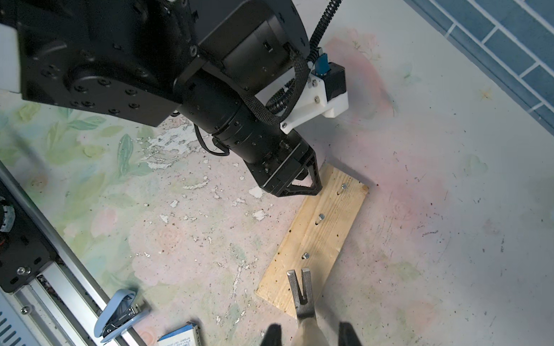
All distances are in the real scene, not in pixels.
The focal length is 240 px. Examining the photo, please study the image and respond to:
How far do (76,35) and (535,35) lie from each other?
600mm

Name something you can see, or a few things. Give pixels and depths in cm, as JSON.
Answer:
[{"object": "pale wooden board", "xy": [314, 230], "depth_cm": 33.5}]

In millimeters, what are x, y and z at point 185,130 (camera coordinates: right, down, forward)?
(-150, -64, 432)

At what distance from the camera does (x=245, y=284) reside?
356 mm

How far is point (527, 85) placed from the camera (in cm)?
41.9

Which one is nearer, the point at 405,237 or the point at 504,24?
the point at 405,237

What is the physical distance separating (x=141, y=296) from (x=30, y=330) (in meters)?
0.15

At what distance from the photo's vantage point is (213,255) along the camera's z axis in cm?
37.1

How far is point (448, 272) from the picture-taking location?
34.4 centimetres

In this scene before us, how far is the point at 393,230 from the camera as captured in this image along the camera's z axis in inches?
14.44

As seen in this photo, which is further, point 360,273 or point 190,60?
point 360,273

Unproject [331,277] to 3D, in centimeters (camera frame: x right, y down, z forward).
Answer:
(8.5, 15.1, 35.2)

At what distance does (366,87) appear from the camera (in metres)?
0.44

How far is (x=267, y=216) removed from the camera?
383 mm

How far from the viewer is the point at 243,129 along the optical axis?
0.757ft

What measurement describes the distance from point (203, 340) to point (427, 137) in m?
0.47

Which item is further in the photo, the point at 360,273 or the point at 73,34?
the point at 360,273

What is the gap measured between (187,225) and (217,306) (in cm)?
12.4
